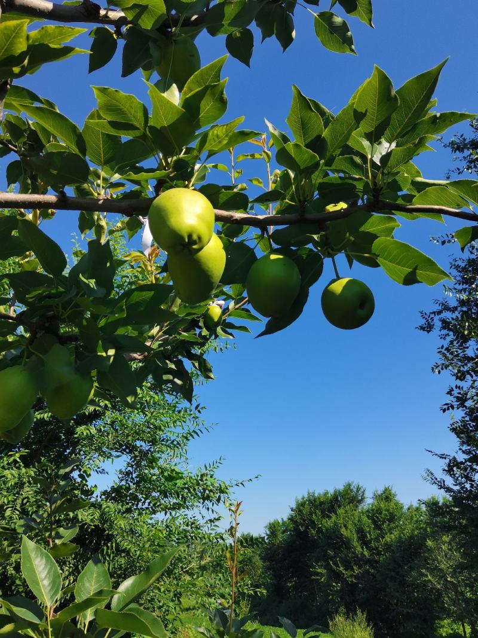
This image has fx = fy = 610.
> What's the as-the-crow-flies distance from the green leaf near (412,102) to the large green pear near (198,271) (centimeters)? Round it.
Roughly 26 centimeters in a straight line.
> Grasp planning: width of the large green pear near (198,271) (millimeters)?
I'd estimate 63 millimeters.
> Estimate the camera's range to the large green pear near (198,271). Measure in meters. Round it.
It's about 0.55 meters away.
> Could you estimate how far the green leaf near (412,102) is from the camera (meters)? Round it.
I'd say 0.58 meters.
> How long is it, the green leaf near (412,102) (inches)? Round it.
It's about 4 inches long.
